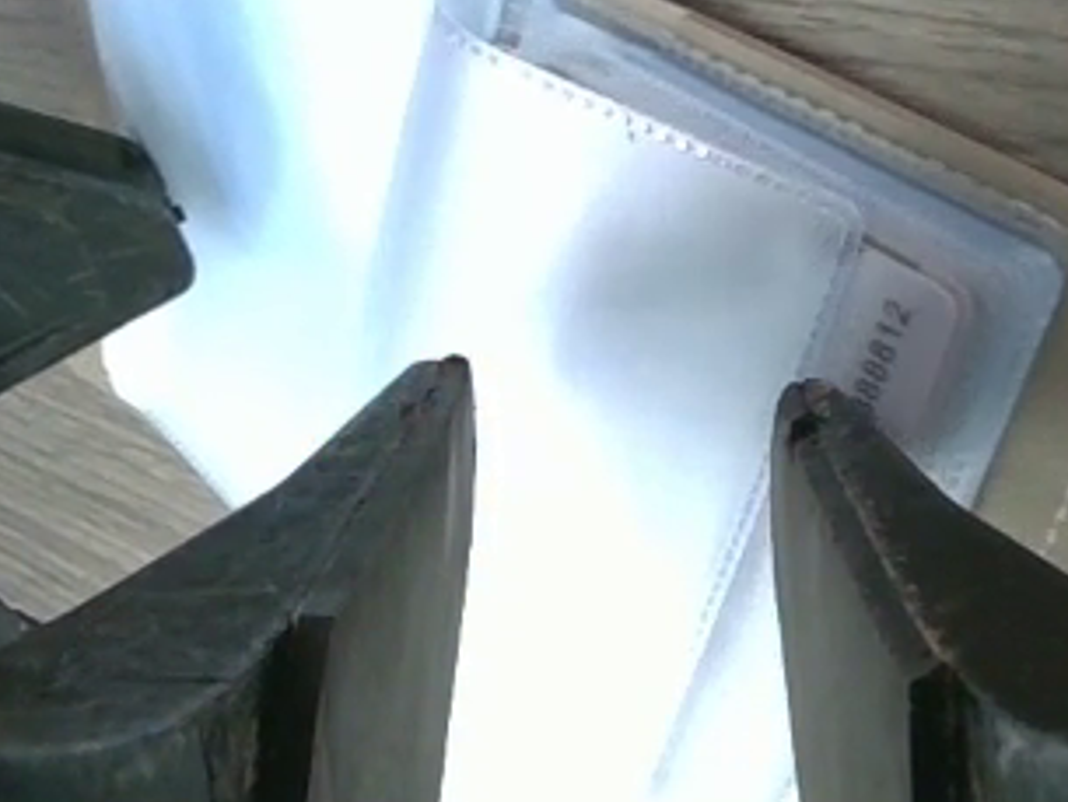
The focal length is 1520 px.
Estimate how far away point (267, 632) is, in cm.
8.3
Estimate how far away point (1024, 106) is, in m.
0.140
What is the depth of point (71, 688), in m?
0.072
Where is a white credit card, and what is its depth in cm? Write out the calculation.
Position in the image: (898, 316)
Endpoints: (832, 319), (946, 373)
Size in the image = √((946 - 832)² + (373 - 319)²) = 126 px
Physical size ≈ 1.2 cm
Distance = focal length · physical size / size in the image = 1520 · 1.2 / 126 = 14.5 cm
